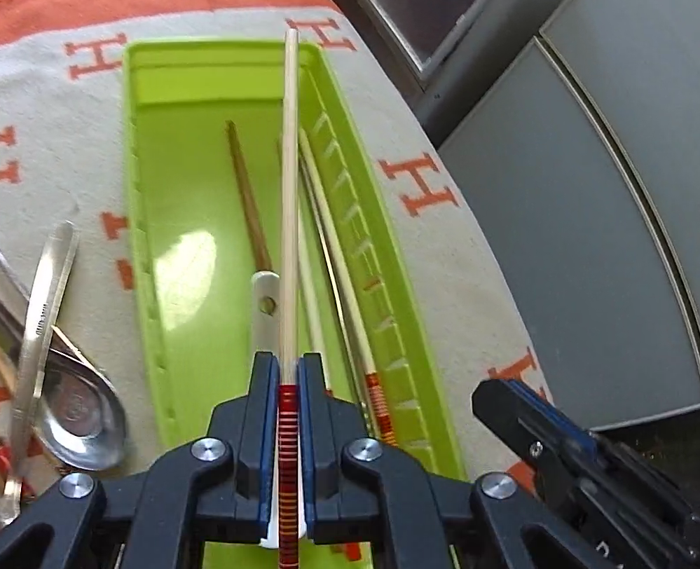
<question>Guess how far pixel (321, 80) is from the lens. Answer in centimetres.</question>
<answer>23.4</answer>
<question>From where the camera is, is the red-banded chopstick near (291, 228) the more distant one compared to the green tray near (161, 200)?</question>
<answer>no</answer>
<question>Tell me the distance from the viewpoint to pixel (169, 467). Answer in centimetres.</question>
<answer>7.3</answer>
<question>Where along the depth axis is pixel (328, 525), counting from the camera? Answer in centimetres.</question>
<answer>7.0</answer>
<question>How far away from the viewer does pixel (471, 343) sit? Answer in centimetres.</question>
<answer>25.5</answer>
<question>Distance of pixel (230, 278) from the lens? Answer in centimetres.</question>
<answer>21.0</answer>
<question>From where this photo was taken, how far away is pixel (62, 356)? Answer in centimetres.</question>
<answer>16.1</answer>
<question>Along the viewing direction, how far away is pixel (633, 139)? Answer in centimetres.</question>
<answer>43.8</answer>
